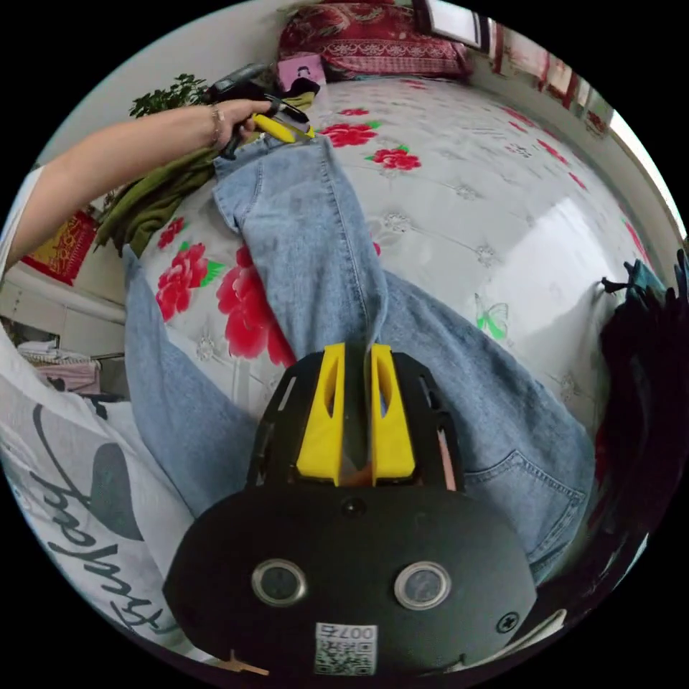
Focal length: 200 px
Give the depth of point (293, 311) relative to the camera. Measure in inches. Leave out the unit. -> 7.3
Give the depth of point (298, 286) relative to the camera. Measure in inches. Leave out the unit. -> 7.5
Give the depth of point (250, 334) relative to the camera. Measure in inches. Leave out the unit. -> 8.2
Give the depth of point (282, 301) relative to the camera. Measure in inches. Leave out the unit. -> 7.4
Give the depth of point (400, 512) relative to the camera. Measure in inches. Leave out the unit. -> 1.7
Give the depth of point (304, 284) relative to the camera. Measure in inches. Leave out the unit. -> 7.4
